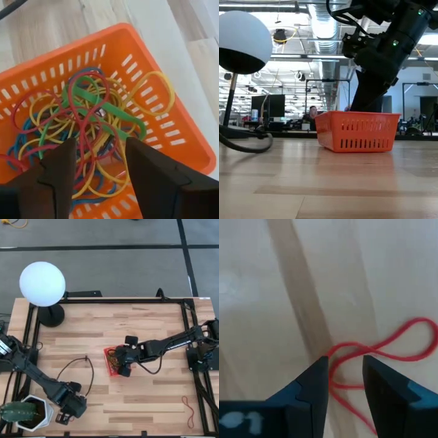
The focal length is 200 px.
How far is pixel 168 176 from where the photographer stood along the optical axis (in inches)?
2.65

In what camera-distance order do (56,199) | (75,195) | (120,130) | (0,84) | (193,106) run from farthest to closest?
(193,106), (120,130), (75,195), (0,84), (56,199)

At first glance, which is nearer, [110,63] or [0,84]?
[0,84]

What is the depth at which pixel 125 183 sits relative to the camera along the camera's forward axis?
14.6cm

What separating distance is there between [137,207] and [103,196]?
0.03 m

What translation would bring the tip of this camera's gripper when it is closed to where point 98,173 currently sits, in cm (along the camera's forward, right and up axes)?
(4.0, -0.5, -2.9)

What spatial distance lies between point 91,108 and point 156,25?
128mm

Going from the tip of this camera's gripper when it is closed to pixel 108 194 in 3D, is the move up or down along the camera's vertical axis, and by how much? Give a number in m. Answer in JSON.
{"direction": "down", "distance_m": 0.041}

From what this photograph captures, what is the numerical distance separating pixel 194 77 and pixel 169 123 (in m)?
0.09

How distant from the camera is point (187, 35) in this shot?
22.7 cm

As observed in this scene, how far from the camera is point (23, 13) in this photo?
0.610 ft

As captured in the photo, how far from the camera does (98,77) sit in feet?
0.54

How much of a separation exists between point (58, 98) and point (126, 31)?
70 mm

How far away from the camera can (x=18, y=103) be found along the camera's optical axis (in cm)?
14.0

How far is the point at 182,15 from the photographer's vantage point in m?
0.23

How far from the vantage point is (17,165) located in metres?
0.14

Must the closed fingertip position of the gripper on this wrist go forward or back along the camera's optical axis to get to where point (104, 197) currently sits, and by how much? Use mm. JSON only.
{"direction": "forward", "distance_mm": 32}

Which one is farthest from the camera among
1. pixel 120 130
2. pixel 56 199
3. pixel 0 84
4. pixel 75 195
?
pixel 120 130

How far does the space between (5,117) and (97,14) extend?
0.456 feet

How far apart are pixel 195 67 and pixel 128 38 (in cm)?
10.8

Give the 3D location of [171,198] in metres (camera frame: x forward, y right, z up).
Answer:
(0.065, 0.019, -0.028)

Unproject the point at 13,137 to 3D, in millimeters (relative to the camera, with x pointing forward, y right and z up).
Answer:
(153, -79, -23)

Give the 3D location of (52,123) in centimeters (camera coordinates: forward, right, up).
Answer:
(14.9, -4.5, -1.1)

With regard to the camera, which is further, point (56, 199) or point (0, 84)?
point (0, 84)

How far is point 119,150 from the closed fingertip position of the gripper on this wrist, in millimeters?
53

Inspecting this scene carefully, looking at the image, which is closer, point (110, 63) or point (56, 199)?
point (56, 199)

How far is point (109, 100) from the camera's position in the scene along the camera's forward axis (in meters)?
0.18
